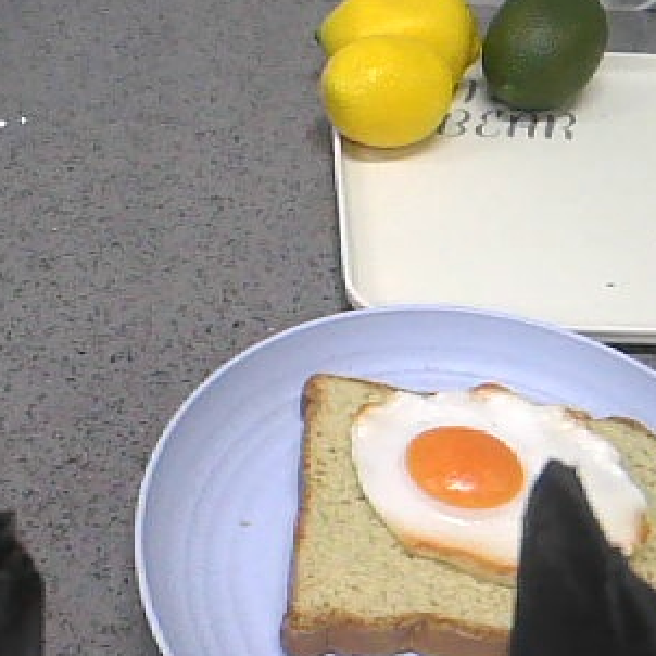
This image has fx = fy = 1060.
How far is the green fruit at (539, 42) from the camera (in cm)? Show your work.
Real span: about 6.4 cm
Edge pixels: (488, 25), (598, 62)
Span in pixels = sqrt((598 - 488)^2 + (62 - 25)^2) = 116 px
Depth = focal length * real span / span in pixels = 1060 * 6.4 / 116 = 58.5 cm
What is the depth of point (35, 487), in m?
0.394
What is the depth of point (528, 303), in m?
0.490
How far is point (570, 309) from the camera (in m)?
0.487
